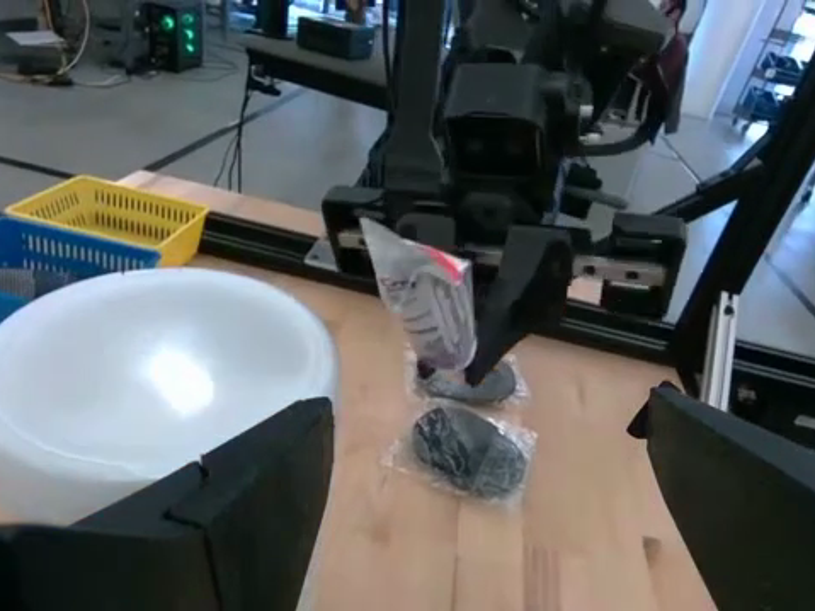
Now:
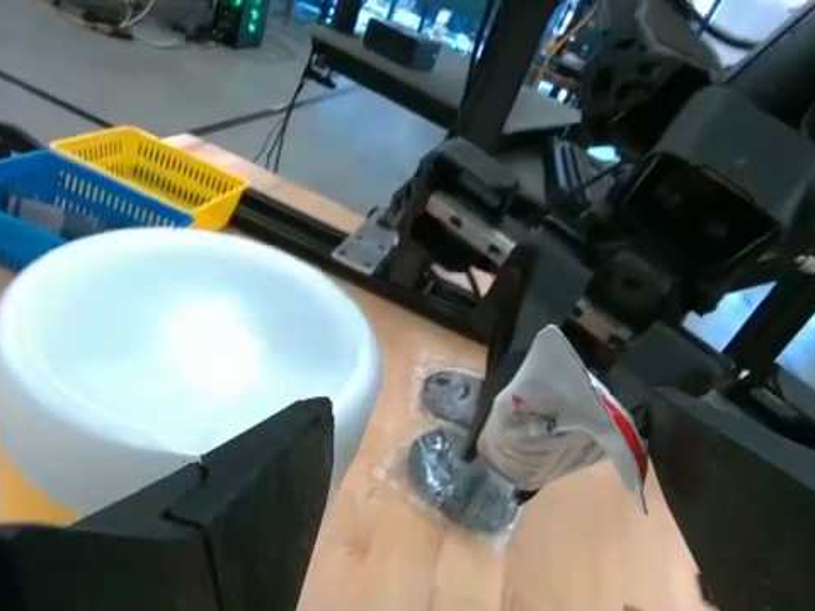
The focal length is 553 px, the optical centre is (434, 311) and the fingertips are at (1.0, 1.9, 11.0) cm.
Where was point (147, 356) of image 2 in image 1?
[115, 397]
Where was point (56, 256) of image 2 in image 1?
[18, 317]
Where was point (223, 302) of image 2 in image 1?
[182, 331]
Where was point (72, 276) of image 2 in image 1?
[35, 333]
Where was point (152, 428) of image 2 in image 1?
[126, 461]
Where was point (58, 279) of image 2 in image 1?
[21, 339]
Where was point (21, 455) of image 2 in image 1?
[13, 505]
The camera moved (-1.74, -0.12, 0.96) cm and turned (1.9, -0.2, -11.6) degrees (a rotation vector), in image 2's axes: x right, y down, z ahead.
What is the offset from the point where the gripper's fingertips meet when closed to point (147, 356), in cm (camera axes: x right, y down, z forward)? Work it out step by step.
Match in image 1: (115, 397)
Lens distortion: small
With the camera's turn undone = (115, 397) rotated by (-1.9, 0.2, 11.6) degrees = (104, 350)
Shift in x = 104 - 147 = -43 px
Pixels from centre = 104 - 434 = -330 px
Depth = (focal length × move right - pixels from centre × move ahead) / shift = (553 × (-1.74) - (-330) × 0.96) / (-43) = (-962.22 - (-316.8)) / (-43) = -645.42 / (-43) = 15.0 cm
Right of the camera = (x - centre x) × depth / focal length = (147 - 434) × 15.0 / 553 = -7.8 cm
Down from the camera = (y - centre y) × depth / focal length = (356 - 311) × 15.0 / 553 = 1.2 cm
Offset = (right, down, depth) - fingertips = (-7.8, 1.2, 15.0) - (1.0, 1.9, 11.0) = (-8.8, -0.7, 4.0) cm
If I closed now, would that point be between the fingertips? no
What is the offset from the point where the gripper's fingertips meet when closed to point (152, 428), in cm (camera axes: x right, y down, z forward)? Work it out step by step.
Match in image 1: (126, 461)
Lens distortion: small
With the camera's turn undone = (126, 461) rotated by (-1.9, 0.2, 11.6) degrees = (100, 415)
Shift in x = 100 - 152 = -52 px
Pixels from centre = 100 - 434 = -334 px
Depth = (focal length × move right - pixels from centre × move ahead) / shift = (553 × (-1.74) - (-334) × 0.96) / (-52) = (-962.22 - (-320.64)) / (-52) = -641.58 / (-52) = 12.3 cm
Right of the camera = (x - centre x) × depth / focal length = (152 - 434) × 12.3 / 553 = -6.3 cm
Down from the camera = (y - centre y) × depth / focal length = (428 - 311) × 12.3 / 553 = 2.6 cm
Offset = (right, down, depth) - fingertips = (-6.3, 2.6, 12.3) - (1.0, 1.9, 11.0) = (-7.3, 0.7, 1.3) cm
If I closed now, would that point be between the fingertips? no
